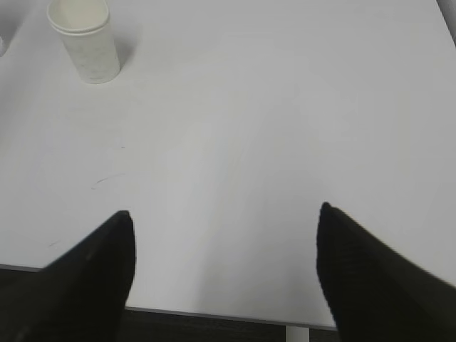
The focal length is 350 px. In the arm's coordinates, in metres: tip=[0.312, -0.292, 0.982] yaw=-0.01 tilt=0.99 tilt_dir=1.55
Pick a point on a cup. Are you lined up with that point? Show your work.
Cup: at (85, 39)
Spot straight below the gripper: (218, 320)
Offset right in the picture ≈ -0.145 m
Offset up in the picture ≈ 0.274 m
Picture right, in the arm's axes = (cos(yaw), sin(yaw)) = (cos(-0.01), sin(-0.01)) = (1.000, -0.010)
Picture up, in the arm's axes = (-sin(yaw), cos(yaw)) = (0.010, 1.000)
Move = offset right × picture right + offset up × picture up = -0.145 × (1.000, -0.010) + 0.274 × (0.010, 1.000) = (-0.142, 0.275) m
Target = tip + move = (0.312, -0.292) + (-0.142, 0.275) = (0.170, -0.017) m
Length of the move = √((-0.142)² + 0.275²) = 0.309 m
Lined up (within 0.02 m)? 0.309 ≥ 0.02, so no
